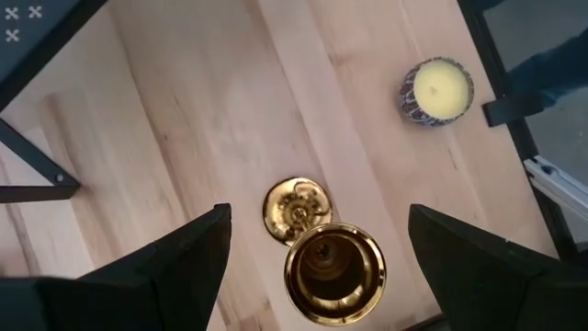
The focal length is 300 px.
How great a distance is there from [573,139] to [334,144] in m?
0.282

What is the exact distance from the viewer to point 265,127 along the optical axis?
0.291 meters

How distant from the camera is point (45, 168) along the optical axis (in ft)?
0.900

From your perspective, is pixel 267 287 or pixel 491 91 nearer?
pixel 267 287

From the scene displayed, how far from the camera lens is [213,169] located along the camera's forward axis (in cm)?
28.6

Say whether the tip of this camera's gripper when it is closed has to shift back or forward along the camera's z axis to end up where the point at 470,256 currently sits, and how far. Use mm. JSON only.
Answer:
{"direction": "back", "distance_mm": 35}

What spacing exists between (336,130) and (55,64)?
27.6 centimetres

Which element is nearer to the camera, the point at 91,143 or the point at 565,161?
the point at 91,143

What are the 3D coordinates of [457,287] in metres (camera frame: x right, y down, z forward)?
(0.044, 0.032, 0.080)

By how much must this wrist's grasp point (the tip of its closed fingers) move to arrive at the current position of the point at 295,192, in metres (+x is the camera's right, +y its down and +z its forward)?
(-0.011, 0.004, 0.175)

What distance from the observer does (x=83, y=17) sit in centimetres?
15.5

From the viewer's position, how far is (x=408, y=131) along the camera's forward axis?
0.983 ft

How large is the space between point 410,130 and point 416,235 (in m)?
0.221

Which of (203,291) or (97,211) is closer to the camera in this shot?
(203,291)

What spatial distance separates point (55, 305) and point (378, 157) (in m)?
0.284

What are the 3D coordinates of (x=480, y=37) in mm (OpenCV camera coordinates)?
(193, -138, 310)

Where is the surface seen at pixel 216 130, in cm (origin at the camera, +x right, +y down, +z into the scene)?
(-7.7, -3.7, 28.7)

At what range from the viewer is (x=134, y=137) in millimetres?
282

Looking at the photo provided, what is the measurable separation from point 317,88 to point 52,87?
25.2 cm

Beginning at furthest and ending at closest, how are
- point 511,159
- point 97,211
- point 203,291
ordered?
point 511,159
point 97,211
point 203,291

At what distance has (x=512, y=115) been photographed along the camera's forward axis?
0.298 m

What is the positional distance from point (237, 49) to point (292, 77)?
6.1 cm

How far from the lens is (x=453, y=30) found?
307 mm

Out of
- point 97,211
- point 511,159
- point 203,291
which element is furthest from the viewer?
point 511,159

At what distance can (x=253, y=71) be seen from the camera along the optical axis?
0.292 meters

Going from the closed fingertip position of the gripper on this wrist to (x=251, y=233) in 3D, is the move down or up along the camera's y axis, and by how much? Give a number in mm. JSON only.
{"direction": "down", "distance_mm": 43}

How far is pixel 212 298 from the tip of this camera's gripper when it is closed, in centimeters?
4.5
